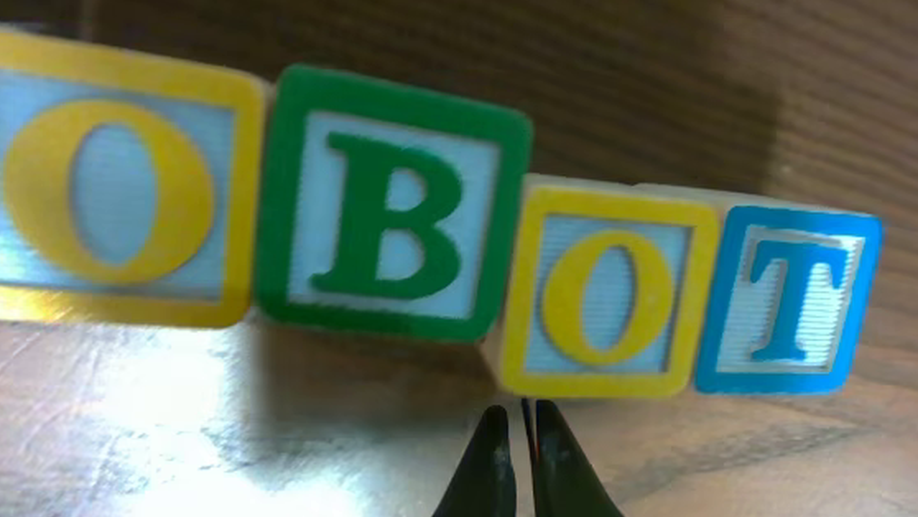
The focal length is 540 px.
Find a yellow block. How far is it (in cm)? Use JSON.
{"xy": [88, 65], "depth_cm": 5.4}
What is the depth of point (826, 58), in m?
0.11
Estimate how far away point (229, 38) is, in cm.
8.2
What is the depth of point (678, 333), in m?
0.08
